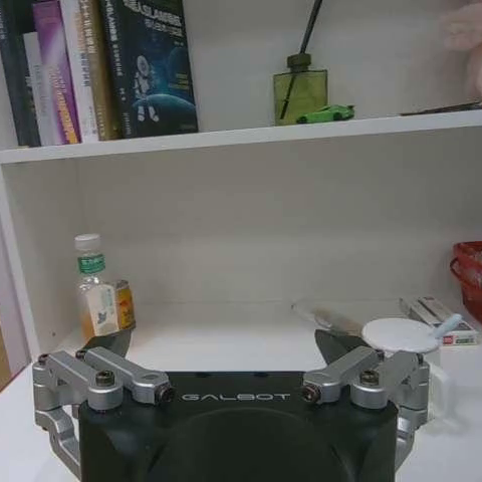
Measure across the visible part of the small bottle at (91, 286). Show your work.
Actual span ≈ 5.3 cm
Edges: (77, 288), (112, 285)
Span in the image = sqrt((112 - 77)^2 + (288 - 285)^2) = 35 px
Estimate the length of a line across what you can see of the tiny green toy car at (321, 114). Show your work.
Actual span ≈ 7.2 cm
Edges: (300, 116), (354, 111)
Span in the image = sqrt((354 - 300)^2 + (116 - 111)^2) = 54 px
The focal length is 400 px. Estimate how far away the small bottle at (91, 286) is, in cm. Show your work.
Distance = focal length * actual span / span in the image = 400 * 5.3 / 35 = 60.6 cm
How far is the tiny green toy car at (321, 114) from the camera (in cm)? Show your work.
Distance = focal length * actual span / span in the image = 400 * 7.2 / 54 = 53.3 cm
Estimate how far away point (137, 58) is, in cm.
56.8
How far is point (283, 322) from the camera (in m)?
0.708
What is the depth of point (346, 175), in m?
0.715
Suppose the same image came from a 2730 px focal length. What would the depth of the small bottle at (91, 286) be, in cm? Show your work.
Distance = focal length * actual span / span in the image = 2730 * 5.3 / 35 = 413.4 cm
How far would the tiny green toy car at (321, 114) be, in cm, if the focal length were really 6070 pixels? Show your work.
Distance = focal length * actual span / span in the image = 6070 * 7.2 / 54 = 809.3 cm
